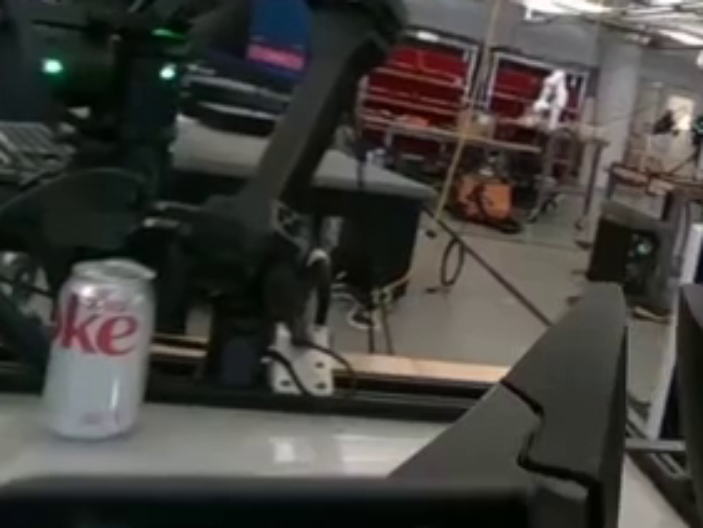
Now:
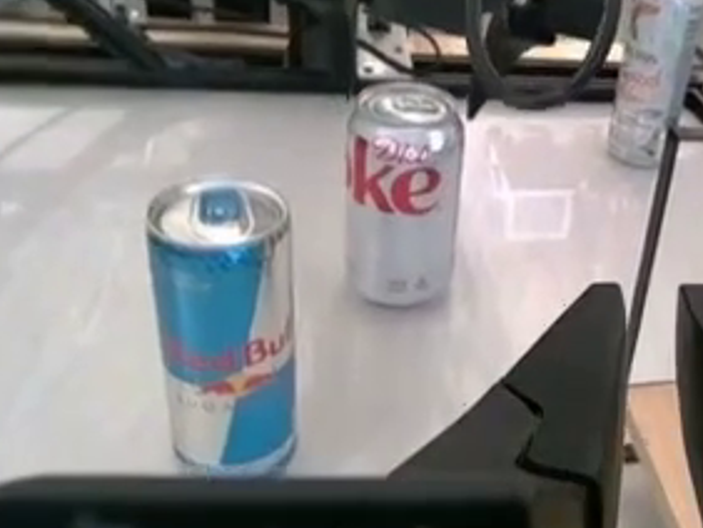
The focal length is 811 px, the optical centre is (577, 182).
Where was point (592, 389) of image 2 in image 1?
on the gripper
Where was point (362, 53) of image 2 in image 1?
[279, 366]
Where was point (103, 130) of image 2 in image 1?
out of view
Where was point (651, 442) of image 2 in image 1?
out of view
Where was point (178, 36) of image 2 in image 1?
hidden
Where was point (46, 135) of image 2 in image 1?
out of view
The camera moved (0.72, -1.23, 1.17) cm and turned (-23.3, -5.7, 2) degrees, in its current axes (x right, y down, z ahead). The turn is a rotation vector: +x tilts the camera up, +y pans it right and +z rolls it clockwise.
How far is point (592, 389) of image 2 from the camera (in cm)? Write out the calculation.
In image 1: it moves with the camera, so can't triangulate
Estimated depth: about 7.3 cm
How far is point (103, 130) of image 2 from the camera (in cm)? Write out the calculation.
In image 1: out of view, so can't triangulate
Estimated depth: about 63.3 cm
